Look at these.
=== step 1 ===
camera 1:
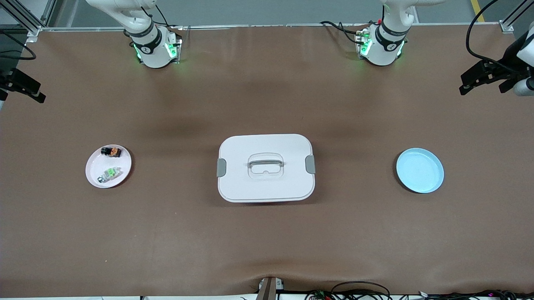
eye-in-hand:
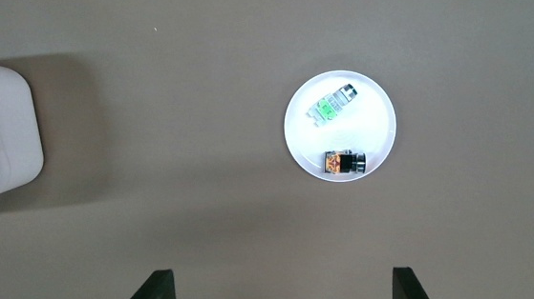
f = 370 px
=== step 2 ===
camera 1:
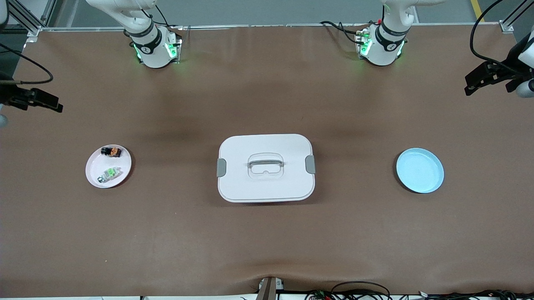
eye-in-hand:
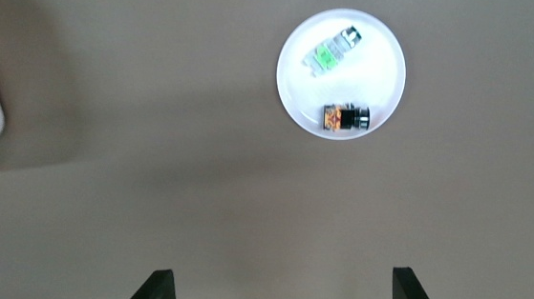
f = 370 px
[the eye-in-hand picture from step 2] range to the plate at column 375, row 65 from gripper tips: 0.425 metres
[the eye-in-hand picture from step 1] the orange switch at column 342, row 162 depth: 0.607 metres
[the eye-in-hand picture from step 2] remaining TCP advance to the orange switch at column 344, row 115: 0.377 metres
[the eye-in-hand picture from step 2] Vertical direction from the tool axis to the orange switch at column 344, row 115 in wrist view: up
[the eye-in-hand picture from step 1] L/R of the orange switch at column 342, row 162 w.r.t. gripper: right
